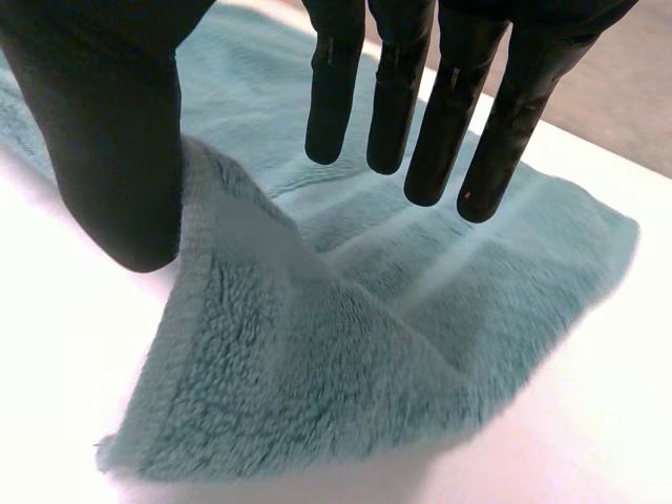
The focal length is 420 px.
Operator: The surface at x=639, y=65 is how far from the surface at x=624, y=127?
A. 49 mm B. 117 mm C. 76 mm
Robot: C. 76 mm
Operator: Estimate how far from the lens the surface at x=589, y=53 is.
A. 308 mm B. 533 mm C. 177 mm D. 925 mm
Robot: B. 533 mm
Operator: Camera distance of the surface at x=639, y=65?
A. 116 mm B. 513 mm C. 244 mm
Robot: B. 513 mm
Operator: What is the depth value of the surface at x=624, y=127?
A. 374 mm B. 547 mm
Robot: B. 547 mm
Operator: What's the camera depth reading for the surface at x=546, y=131?
A. 190 mm B. 112 mm C. 324 mm D. 552 mm
Robot: D. 552 mm
Operator: If I'm looking through this camera, how far away is the surface at x=610, y=140?
A. 561 mm B. 260 mm
Robot: A. 561 mm
Operator: Along the viewing direction, how far away is the surface at x=590, y=154?
A. 862 mm B. 531 mm
Robot: B. 531 mm
Operator: What's the z-distance of the surface at x=629, y=168 from the camera?
A. 753 mm B. 373 mm C. 262 mm D. 530 mm
Robot: D. 530 mm
